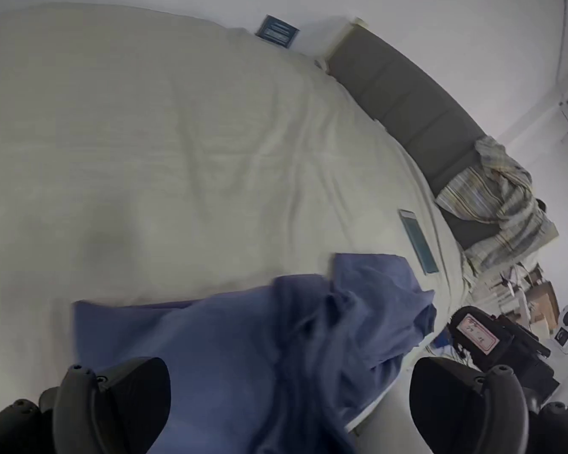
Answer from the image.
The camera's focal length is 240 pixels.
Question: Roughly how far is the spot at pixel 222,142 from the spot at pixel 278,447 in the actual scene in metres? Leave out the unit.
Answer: 0.346

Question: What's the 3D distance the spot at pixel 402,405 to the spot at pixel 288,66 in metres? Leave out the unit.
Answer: 0.919

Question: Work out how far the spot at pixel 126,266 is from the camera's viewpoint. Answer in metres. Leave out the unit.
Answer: 0.171

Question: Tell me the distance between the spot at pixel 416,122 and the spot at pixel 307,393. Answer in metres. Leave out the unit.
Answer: 0.873

